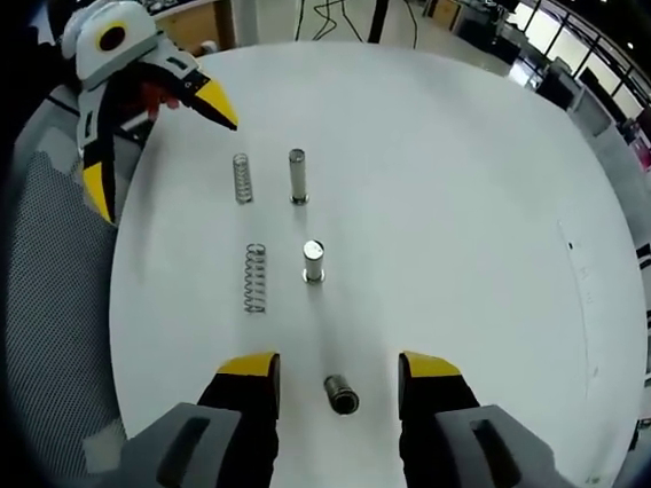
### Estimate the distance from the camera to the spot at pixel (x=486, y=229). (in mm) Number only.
220

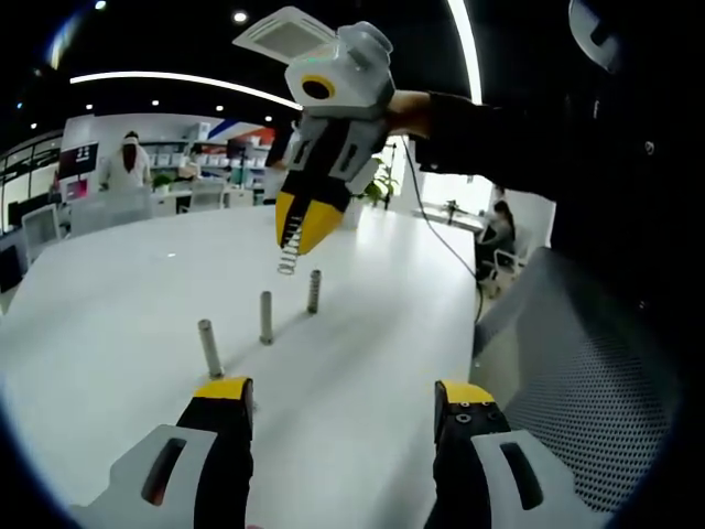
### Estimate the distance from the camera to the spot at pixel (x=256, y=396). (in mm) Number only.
165

